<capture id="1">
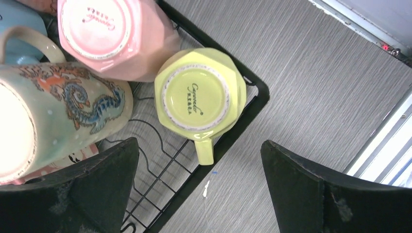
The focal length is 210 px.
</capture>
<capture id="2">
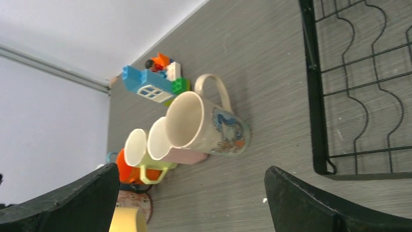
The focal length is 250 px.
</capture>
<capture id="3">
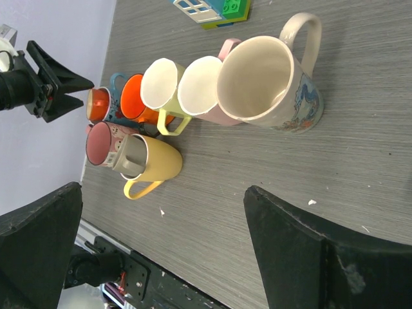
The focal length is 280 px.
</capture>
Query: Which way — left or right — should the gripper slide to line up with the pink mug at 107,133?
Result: left
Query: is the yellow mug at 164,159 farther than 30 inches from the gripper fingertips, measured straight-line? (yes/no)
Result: no
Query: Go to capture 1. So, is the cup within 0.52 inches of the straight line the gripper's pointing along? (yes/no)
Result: no
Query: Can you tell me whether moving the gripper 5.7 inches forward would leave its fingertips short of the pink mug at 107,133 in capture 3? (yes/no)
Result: yes
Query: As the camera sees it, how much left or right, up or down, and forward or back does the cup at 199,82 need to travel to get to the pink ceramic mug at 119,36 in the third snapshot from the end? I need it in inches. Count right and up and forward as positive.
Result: [-2.1, 1.2, -0.1]
